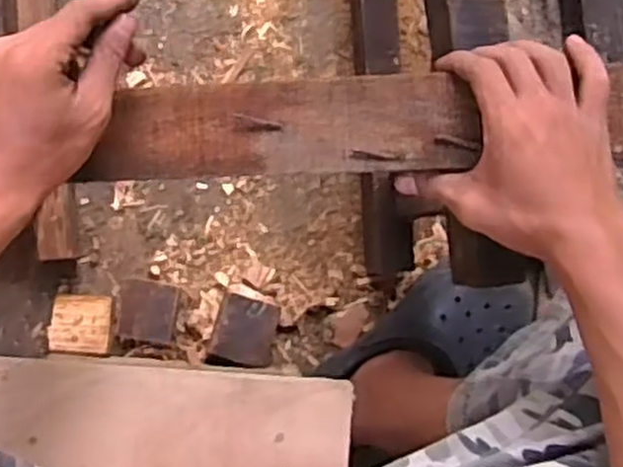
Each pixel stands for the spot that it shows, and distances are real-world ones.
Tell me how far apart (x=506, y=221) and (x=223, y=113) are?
0.182m

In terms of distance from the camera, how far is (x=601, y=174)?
466mm

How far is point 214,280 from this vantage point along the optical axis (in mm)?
836

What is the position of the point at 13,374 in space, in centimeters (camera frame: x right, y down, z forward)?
(-21.7, 10.0, 55.3)

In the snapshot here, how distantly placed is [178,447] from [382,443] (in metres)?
0.228

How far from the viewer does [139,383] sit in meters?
0.567

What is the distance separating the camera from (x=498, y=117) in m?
0.458

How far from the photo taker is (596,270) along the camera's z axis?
44.1 centimetres

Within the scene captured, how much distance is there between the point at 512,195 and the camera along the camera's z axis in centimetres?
46.1

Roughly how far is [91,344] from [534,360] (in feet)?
1.426

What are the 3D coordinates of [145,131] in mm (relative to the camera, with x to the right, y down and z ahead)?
(-108, -66, 480)

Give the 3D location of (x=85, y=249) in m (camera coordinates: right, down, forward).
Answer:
(-0.250, 0.016, 0.830)

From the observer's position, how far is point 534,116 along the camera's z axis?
457mm

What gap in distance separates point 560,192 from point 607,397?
110 millimetres

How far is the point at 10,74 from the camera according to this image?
0.373 meters

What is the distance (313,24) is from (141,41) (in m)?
0.200

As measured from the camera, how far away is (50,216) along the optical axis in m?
0.767

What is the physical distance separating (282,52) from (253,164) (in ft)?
1.304
